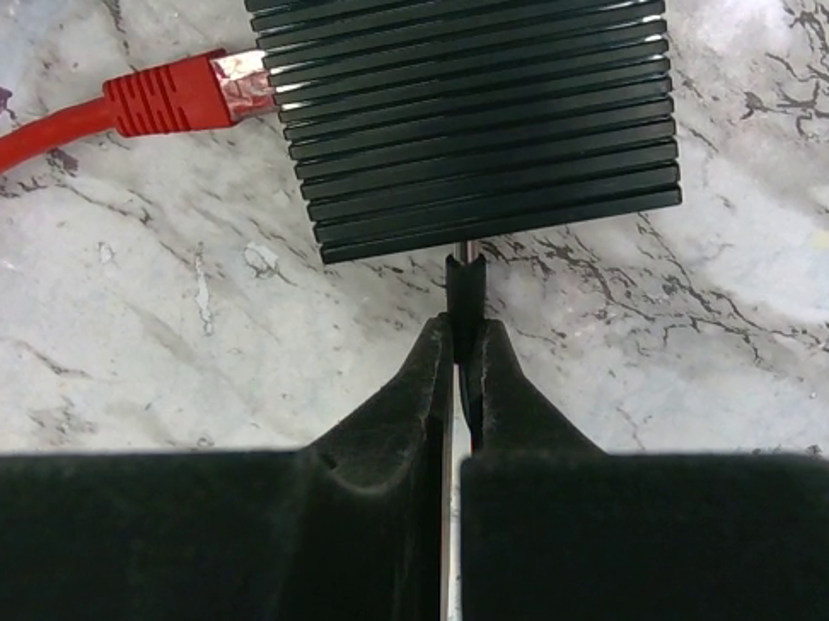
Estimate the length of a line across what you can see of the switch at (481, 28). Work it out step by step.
Actual span ~ 6.8 cm
Edges: (261, 48), (663, 12)
Span in the image = sqrt((663 - 261)**2 + (48 - 12)**2) = 404 px
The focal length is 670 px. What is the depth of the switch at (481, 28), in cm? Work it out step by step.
Depth = focal length * actual span / span in the image = 670 * 6.8 / 404 = 11.3 cm
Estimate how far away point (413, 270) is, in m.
0.152
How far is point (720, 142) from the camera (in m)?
0.140
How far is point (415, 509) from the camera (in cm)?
5.8
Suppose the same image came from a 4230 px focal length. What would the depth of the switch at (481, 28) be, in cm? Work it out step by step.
Depth = focal length * actual span / span in the image = 4230 * 6.8 / 404 = 71.2 cm
